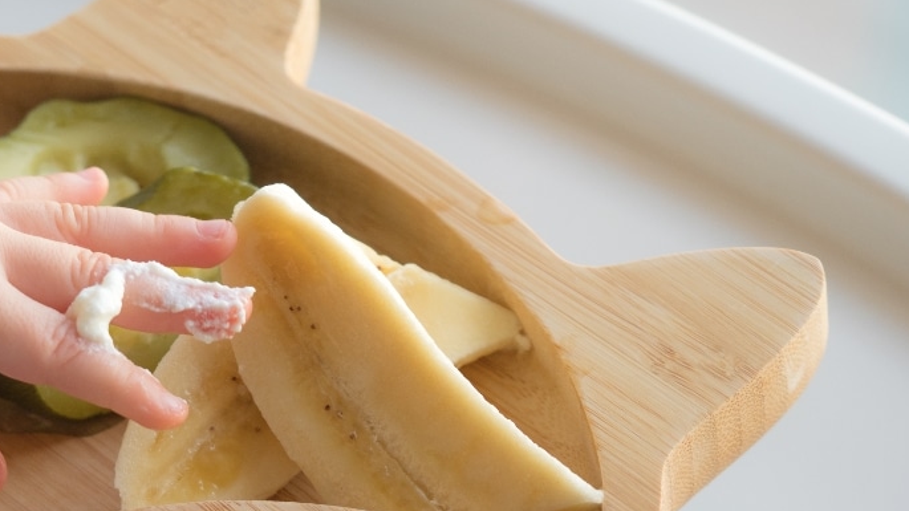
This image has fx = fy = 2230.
Now find how far the cucumber slice at pixel column 112, row 144 is from the banana slice at pixel column 376, row 386. -> approx. 3.4 inches
How far back from the lens is the cucumber slice at pixel column 112, row 144? -> approx. 17.7 inches
Please report the distance between the lens and the banana slice at pixel column 376, row 386. -> approx. 15.7 inches
What's the depth of the peeled banana piece at pixel column 235, row 417 in this frame? -> approx. 16.3 inches
Length of the straight line joining the peeled banana piece at pixel column 235, row 417 and the surface at column 409, row 203? -> approx. 2.2 inches
Please report the distance between the lens and the surface at column 569, row 55. -> approx. 19.2 inches
Can you see whether the surface at column 470, row 80 or the surface at column 409, row 203 is farther from the camera? -> the surface at column 470, row 80
